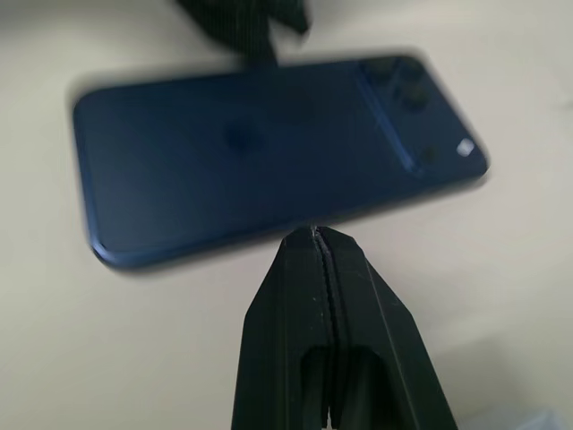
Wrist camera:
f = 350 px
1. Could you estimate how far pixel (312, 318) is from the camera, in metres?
about 0.061 metres
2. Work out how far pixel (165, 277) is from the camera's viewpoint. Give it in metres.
about 0.106 metres
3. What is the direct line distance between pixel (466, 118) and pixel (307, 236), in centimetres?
about 11.4 centimetres
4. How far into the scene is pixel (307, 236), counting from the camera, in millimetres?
about 84 millimetres
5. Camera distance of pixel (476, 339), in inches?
about 4.4 inches
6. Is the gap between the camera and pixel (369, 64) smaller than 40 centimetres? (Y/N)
Y
